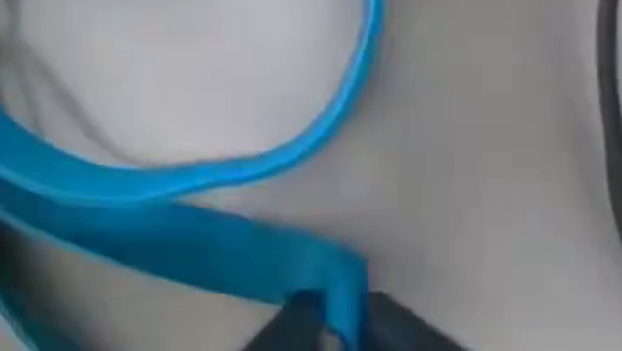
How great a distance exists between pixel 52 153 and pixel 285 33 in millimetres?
46

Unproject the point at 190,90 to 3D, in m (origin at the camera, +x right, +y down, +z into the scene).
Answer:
(-0.023, -0.016, 0.109)

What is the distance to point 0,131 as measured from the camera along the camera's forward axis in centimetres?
9.2

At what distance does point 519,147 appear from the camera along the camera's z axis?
0.361 feet

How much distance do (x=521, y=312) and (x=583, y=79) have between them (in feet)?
0.147

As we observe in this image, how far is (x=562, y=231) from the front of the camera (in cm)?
11.1

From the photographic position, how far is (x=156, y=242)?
0.347 feet

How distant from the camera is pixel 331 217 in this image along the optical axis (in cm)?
11.0

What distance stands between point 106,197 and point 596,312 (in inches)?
3.67

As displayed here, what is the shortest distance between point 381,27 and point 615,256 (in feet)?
0.203

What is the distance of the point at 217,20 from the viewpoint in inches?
4.26

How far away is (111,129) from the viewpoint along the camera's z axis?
0.109m

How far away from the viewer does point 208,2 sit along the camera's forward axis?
10.8cm

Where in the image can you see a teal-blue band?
(140, 215)

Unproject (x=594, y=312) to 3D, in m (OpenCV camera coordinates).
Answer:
(0.055, 0.027, 0.112)
